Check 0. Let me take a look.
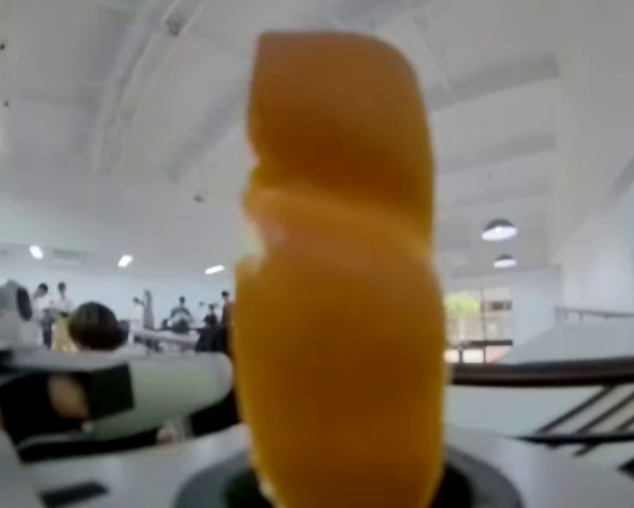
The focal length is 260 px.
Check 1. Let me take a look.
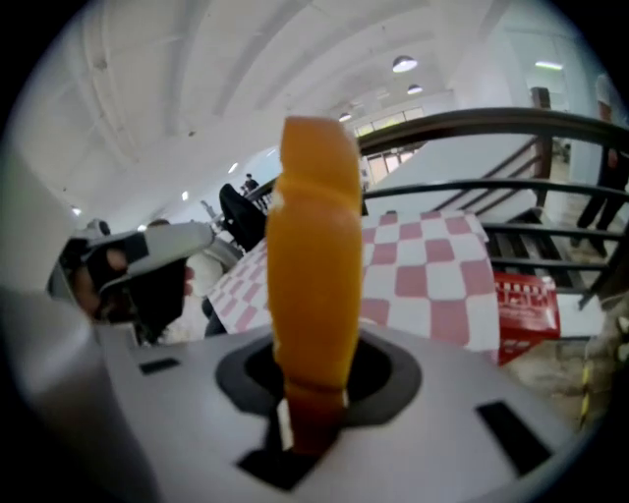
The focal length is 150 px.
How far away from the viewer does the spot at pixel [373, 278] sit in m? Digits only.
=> 0.32
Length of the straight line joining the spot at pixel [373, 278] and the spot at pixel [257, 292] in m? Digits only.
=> 0.37
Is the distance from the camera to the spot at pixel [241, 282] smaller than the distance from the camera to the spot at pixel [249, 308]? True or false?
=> False.
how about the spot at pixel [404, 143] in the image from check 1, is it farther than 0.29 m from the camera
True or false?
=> True.
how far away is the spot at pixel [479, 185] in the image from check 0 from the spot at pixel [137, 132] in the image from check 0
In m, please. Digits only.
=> 5.33
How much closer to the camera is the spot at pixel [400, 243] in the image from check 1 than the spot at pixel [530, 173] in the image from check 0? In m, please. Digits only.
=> 3.06
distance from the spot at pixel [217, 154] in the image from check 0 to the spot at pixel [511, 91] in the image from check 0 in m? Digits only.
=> 3.92
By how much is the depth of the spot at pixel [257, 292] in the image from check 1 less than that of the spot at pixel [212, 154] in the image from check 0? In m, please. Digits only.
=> 3.21
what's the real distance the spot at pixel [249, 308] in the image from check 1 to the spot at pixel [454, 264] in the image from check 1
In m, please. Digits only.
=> 0.54
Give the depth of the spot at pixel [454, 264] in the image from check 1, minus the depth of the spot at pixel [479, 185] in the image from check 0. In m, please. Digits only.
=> -3.81
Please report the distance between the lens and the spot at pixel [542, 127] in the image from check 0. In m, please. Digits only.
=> 2.58
